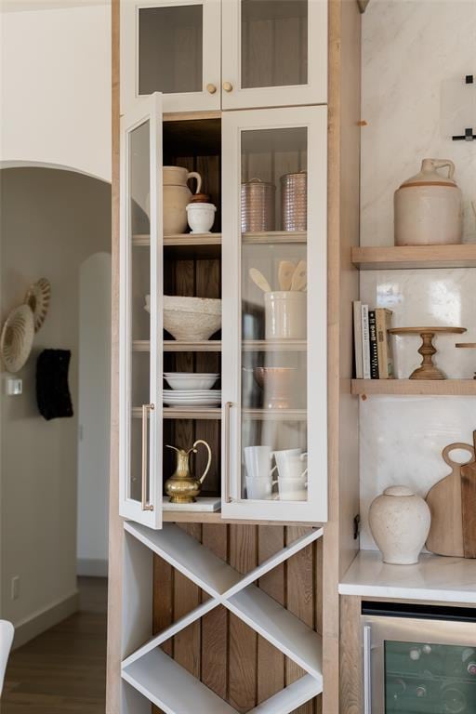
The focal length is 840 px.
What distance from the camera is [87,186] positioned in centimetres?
542

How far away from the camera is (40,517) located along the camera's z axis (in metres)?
4.76

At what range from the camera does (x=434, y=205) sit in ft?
8.90

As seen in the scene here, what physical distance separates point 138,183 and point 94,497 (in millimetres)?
4088

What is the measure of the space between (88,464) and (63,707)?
106 inches

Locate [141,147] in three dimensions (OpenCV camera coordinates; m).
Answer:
(-0.29, -0.63, 2.49)

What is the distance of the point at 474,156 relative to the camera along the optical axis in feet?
9.60

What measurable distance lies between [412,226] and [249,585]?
4.37 ft

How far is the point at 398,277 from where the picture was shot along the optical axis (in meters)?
2.96

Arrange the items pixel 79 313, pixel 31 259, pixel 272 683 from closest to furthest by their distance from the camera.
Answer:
pixel 272 683
pixel 31 259
pixel 79 313

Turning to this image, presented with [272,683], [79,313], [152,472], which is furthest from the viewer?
[79,313]

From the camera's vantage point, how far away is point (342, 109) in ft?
8.34

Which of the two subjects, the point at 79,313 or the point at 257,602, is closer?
the point at 257,602

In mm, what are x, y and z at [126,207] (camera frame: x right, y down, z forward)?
(-339, -456, 2555)

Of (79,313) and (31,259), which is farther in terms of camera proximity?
(79,313)

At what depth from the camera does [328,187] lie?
248 cm

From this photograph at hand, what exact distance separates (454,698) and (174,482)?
3.40ft

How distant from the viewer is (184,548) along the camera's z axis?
2.78 meters

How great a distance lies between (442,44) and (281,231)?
1033 millimetres

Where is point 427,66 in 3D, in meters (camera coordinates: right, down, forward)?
(0.67, -1.03, 2.96)

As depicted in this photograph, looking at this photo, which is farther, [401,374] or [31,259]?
[31,259]

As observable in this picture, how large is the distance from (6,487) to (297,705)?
2.36m

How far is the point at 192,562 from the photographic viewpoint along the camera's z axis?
2678 millimetres
